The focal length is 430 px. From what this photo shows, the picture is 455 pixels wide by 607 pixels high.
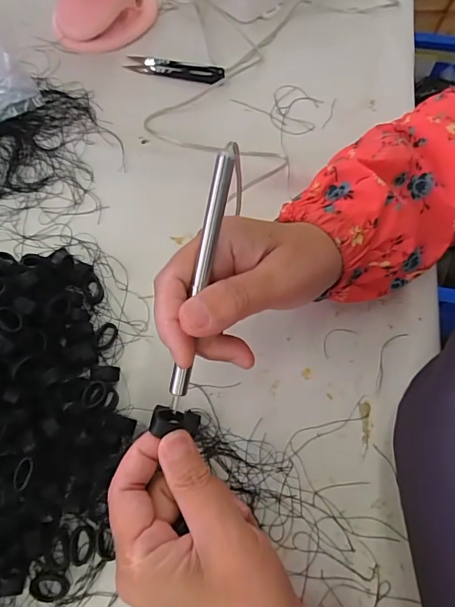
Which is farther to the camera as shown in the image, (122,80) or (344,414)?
(122,80)

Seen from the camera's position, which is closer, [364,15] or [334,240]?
[334,240]

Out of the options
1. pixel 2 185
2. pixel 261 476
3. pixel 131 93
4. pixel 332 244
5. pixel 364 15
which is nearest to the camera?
pixel 332 244

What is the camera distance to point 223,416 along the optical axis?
0.302m

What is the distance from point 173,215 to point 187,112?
0.109 metres

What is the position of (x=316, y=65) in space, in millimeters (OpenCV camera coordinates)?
(89, -239, 436)

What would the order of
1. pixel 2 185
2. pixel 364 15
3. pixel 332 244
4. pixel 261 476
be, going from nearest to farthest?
pixel 332 244 < pixel 261 476 < pixel 2 185 < pixel 364 15

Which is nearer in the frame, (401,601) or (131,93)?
(401,601)

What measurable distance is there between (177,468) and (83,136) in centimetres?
29.7

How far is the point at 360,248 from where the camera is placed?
10.35 inches

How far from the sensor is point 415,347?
0.323 m

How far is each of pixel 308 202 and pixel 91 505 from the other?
23.7cm

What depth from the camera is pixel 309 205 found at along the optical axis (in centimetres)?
27.1

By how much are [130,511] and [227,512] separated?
0.155 feet

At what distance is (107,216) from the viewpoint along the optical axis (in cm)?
36.1

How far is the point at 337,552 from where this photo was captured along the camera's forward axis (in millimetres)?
270

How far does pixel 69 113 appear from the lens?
392mm

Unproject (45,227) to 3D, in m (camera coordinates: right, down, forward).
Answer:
(-0.153, -0.064, 0.354)

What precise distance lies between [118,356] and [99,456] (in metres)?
0.076

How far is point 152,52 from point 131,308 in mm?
275

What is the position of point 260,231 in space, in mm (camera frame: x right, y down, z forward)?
(17, -38, 229)

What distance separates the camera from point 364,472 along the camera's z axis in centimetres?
28.8

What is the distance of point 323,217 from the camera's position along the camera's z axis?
26.3 centimetres
